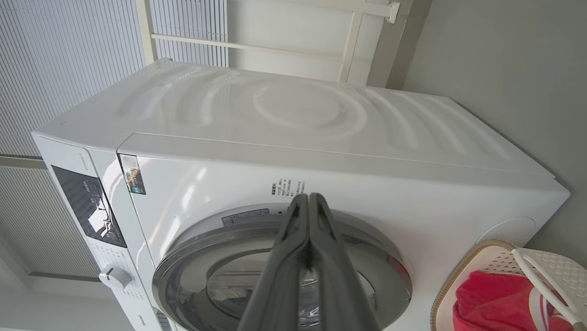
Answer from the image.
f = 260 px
depth of point (214,57): 123 cm
sensor-to-point (383,6) distance: 117 cm
nearest pick (point (563,41), point (247,49)): Point (563,41)
point (498,103) distance from lens: 63 cm
point (126,3) distance to camera: 111 cm
